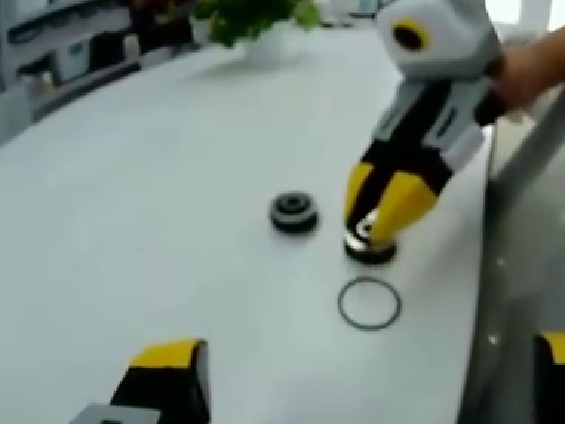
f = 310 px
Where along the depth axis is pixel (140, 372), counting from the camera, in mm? It's about 83 millimeters away.
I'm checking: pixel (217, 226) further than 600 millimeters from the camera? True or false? False.
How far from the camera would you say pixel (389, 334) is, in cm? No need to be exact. Depth: 19 centimeters.
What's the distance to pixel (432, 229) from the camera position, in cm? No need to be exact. Around 26 centimeters.
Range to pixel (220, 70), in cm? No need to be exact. I'd estimate 85 centimeters.
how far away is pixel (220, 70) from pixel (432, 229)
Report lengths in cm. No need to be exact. 80 centimeters or so.
